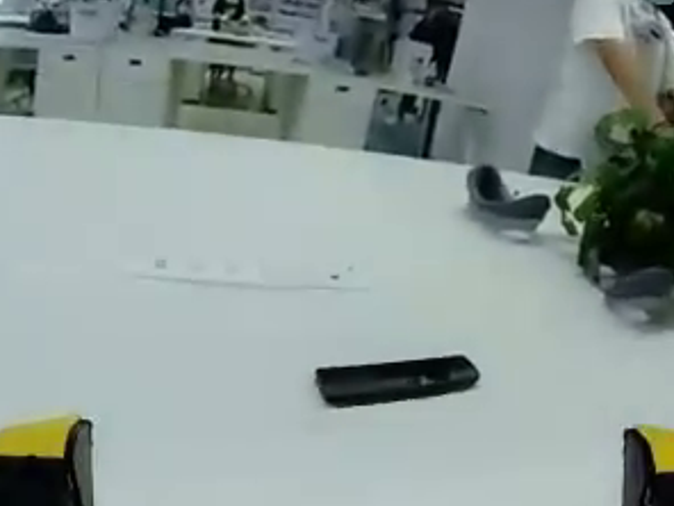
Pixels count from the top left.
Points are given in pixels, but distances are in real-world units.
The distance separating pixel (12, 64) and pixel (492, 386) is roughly 286.6 cm.
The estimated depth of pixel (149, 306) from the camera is 43.9 cm.
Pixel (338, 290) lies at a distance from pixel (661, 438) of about 45.9 cm.
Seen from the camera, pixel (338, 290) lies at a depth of 53.6 cm.
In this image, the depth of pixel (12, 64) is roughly 212.9 cm.
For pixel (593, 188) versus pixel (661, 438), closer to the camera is pixel (661, 438).
